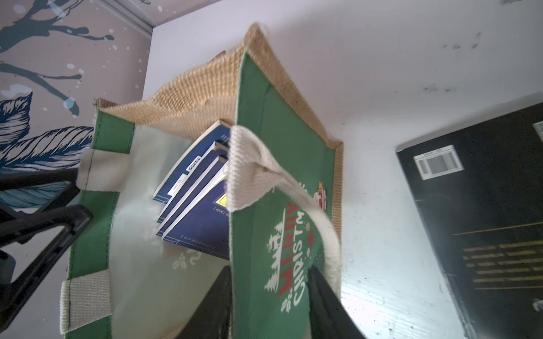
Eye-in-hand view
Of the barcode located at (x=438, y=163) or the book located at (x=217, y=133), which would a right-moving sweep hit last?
the barcode
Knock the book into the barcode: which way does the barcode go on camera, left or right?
right
